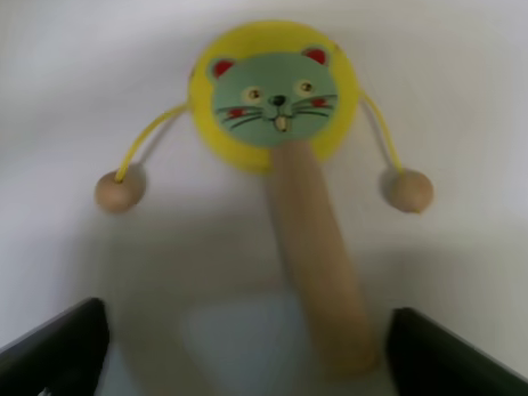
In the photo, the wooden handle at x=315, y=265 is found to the right of the gripper.
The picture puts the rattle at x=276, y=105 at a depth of 12 cm.
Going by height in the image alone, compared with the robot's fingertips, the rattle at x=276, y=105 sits higher.
